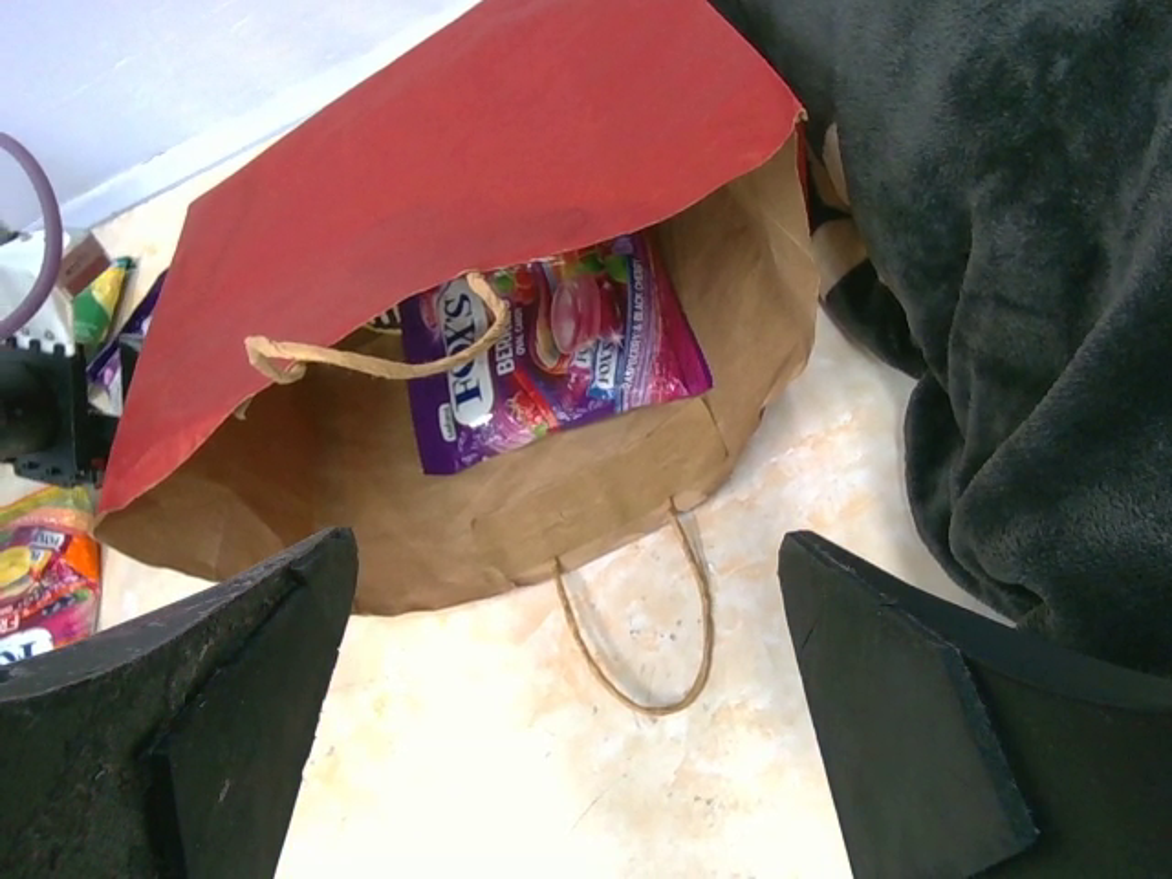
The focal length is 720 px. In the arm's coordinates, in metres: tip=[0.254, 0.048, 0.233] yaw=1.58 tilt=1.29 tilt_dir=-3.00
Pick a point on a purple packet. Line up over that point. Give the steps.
Purple packet: at (599, 347)
Going straight down, the gripper lands at: (759, 653)
Offset right in the picture ≈ -0.068 m
Offset up in the picture ≈ 0.163 m
Picture right, in the arm's axes = (cos(yaw), sin(yaw)) = (cos(1.58), sin(1.58)) = (-0.009, 1.000)
Picture up, in the arm's axes = (-sin(yaw), cos(yaw)) = (-1.000, -0.009)
Move = offset right × picture right + offset up × picture up = -0.068 × (-0.009, 1.000) + 0.163 × (-1.000, -0.009) = (-0.162, -0.069) m
Target = tip + move = (0.254, 0.048) + (-0.162, -0.069) = (0.092, -0.021) m
Distance to move = √((-0.162)² + (-0.069)²) = 0.176 m
Lined up before the move (within 0.02 m)? 0.176 ≥ 0.02, so no
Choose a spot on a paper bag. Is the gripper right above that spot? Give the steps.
Paper bag: at (542, 129)
Going straight down, the gripper lands at: (759, 653)
Offset right in the picture ≈ -0.046 m
Offset up in the picture ≈ 0.198 m
Picture right, in the arm's axes = (cos(yaw), sin(yaw)) = (cos(1.58), sin(1.58)) = (-0.009, 1.000)
Picture up, in the arm's axes = (-sin(yaw), cos(yaw)) = (-1.000, -0.009)
Move = offset right × picture right + offset up × picture up = -0.046 × (-0.009, 1.000) + 0.198 × (-1.000, -0.009) = (-0.198, -0.048) m
Target = tip + move = (0.254, 0.048) + (-0.198, -0.048) = (0.056, 0.000) m
Distance to move = √((-0.198)² + (-0.048)²) = 0.204 m
Lined up (within 0.02 m)? 0.204 ≥ 0.02, so no
